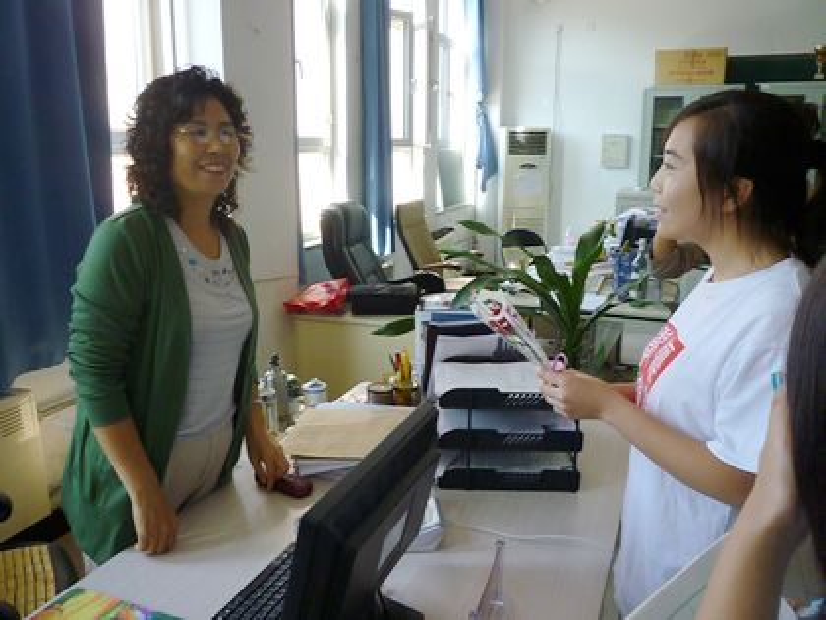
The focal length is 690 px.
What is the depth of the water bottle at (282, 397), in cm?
201.9
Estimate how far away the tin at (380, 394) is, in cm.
215.4
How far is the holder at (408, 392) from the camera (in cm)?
215.2
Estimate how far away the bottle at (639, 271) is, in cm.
357.4
